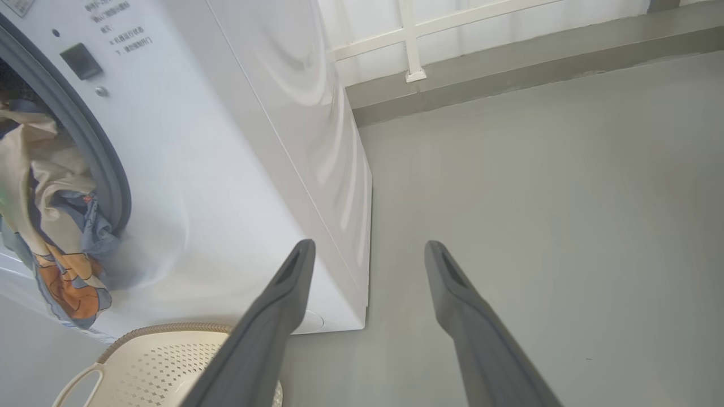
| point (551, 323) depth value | 41.3 cm. |
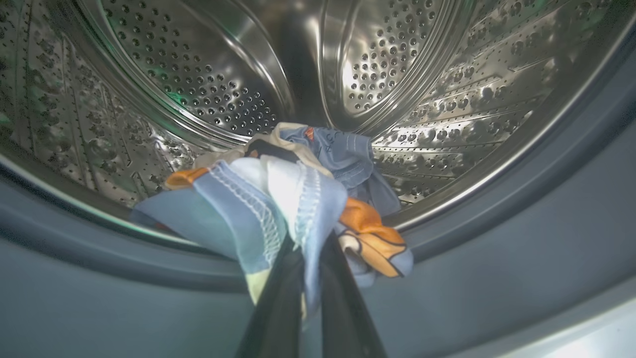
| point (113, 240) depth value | 13.0 cm. |
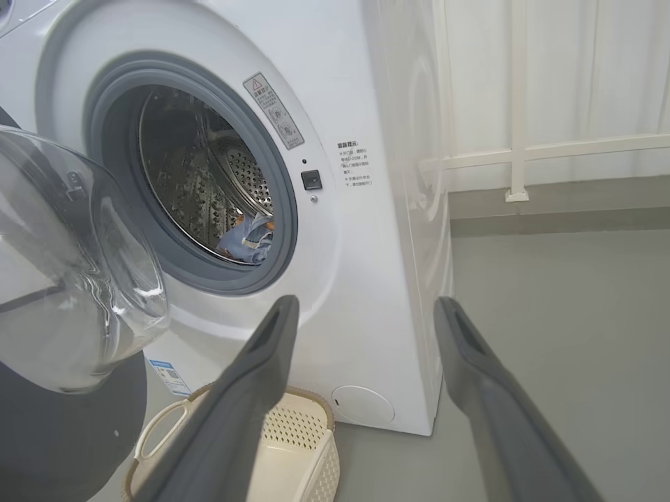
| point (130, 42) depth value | 41.6 cm. |
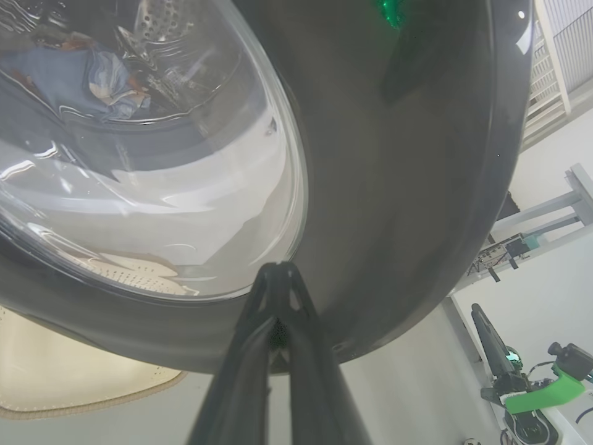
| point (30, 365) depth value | 47.7 cm. |
